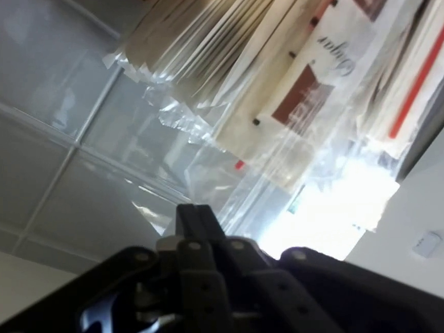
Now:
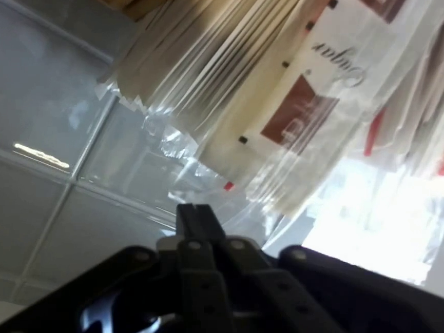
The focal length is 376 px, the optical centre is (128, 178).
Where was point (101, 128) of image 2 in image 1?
[105, 97]
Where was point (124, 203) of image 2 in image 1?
[122, 169]
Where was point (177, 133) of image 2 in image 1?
[175, 103]
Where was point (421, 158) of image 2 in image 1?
[376, 121]
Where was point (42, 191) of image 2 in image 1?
[49, 152]
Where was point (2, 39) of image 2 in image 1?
[23, 8]
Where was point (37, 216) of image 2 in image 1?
[43, 175]
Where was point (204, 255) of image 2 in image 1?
on the gripper
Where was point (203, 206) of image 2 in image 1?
on the gripper
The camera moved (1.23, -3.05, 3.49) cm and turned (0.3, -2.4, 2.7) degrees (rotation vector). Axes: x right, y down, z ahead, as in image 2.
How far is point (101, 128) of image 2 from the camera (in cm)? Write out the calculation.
In image 1: (105, 97)
Lens distortion: small
Without the rotation = (105, 97) rotated by (-0.3, 2.4, -2.7) degrees = (117, 100)
Parallax in y = 100 - 128 = -28 px
Pixels from centre = 100 - 178 = -78 px
Depth = (focal length * move down - pixels from centre * move ahead) / parallax = (376 * (-3.05) - (-78) * 3.49) / (-28) = (-1146.8 - (-272.22)) / (-28) = -874.58 / (-28) = 31.2 cm
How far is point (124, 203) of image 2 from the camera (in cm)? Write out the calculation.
In image 1: (122, 169)
Lens distortion: small
Without the rotation = (122, 169) rotated by (-0.3, 2.4, -2.7) degrees = (137, 171)
Parallax in y = 171 - 203 = -32 px
Pixels from centre = 171 - 178 = -7 px
Depth = (focal length * move down - pixels from centre * move ahead) / parallax = (376 * (-3.05) - (-7) * 3.49) / (-32) = (-1146.8 - (-24.43)) / (-32) = -1122.37 / (-32) = 35.1 cm
